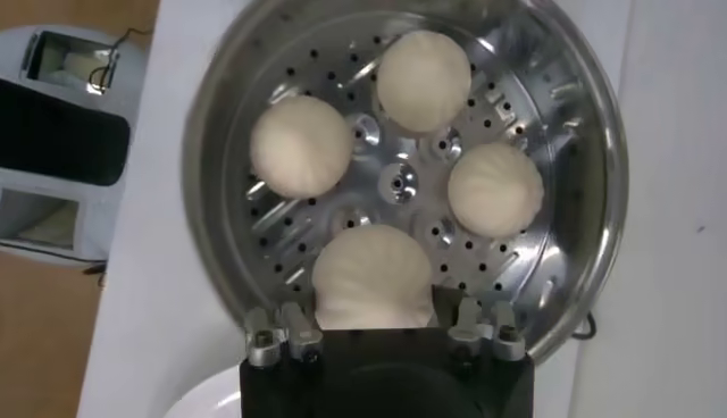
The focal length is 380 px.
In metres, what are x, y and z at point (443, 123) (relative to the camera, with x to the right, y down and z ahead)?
(0.061, -0.073, 0.296)

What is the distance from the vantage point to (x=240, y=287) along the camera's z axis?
0.834ft

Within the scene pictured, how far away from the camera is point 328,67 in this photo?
306 mm

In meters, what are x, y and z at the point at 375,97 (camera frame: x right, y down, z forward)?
(0.008, -0.098, 0.311)

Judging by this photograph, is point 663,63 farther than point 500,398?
Yes

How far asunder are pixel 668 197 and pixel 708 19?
0.252 m

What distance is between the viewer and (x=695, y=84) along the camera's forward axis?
1.672 feet

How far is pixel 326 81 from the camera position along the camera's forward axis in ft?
1.004

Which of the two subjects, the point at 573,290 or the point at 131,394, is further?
the point at 131,394

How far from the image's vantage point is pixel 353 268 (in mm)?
229

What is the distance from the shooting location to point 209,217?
0.246 metres

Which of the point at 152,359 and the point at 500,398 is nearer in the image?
the point at 500,398

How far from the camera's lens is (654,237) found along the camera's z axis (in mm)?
498

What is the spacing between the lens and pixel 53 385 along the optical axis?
1091 mm

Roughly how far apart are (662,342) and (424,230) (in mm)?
424

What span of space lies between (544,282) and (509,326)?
0.489 feet

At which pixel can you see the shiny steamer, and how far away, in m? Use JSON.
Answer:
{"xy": [201, 136], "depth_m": 0.230}

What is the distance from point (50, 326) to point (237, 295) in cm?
123.7
